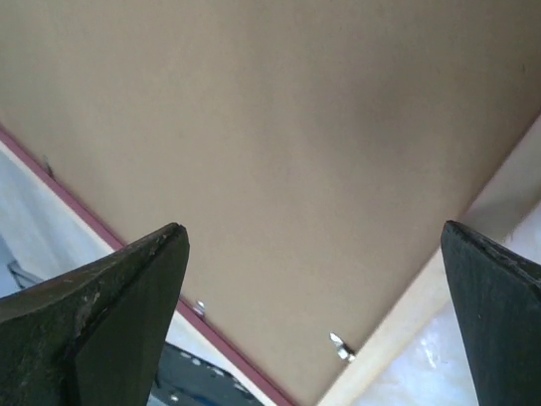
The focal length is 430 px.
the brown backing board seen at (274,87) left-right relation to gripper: left
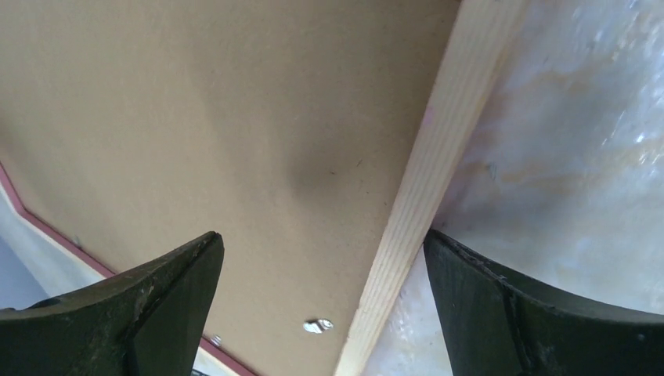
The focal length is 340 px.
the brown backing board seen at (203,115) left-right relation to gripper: left
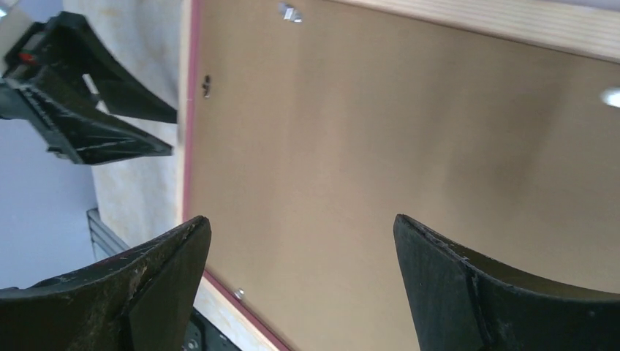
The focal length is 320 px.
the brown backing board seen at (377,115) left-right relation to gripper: right
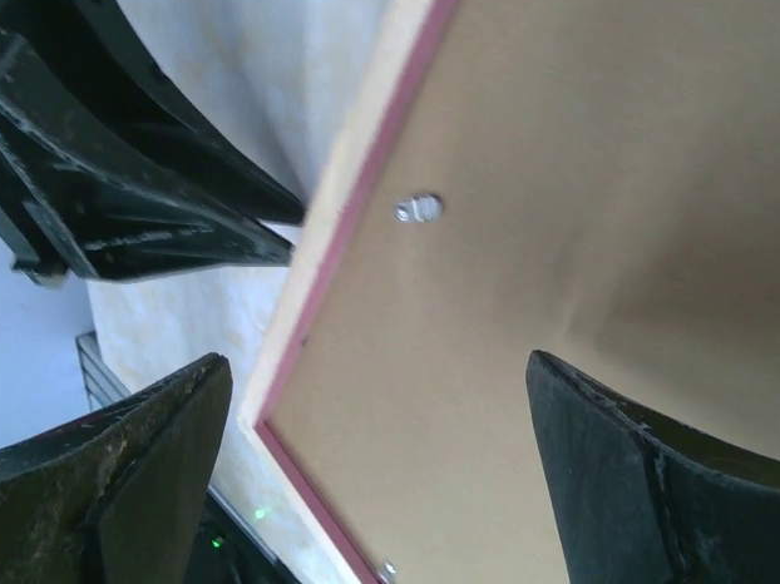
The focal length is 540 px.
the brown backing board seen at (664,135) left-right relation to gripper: right
